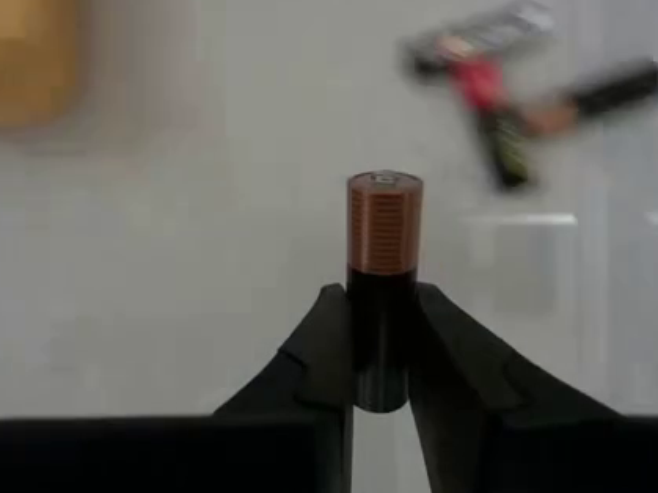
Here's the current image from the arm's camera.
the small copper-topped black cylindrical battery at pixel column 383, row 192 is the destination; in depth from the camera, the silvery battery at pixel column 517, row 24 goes closer
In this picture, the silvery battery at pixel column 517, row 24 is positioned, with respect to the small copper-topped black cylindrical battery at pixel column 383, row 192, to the right.
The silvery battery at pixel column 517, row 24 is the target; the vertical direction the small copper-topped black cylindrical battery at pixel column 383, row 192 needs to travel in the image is up.
